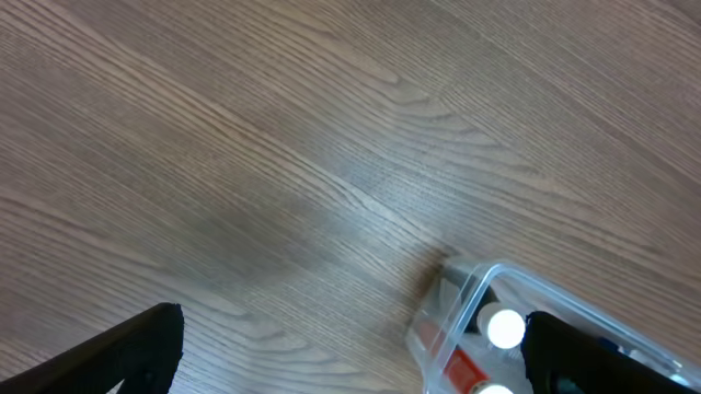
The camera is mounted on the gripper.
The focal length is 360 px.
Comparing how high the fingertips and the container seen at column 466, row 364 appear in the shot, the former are higher.
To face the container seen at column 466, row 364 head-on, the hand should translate 8.9 cm to the right and 16.7 cm down.
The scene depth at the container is 27.7 cm.
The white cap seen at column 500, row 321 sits 26.3 cm from the camera.
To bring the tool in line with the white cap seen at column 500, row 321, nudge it right.
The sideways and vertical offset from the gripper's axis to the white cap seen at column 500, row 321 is 11.0 cm to the right and 12.5 cm down.
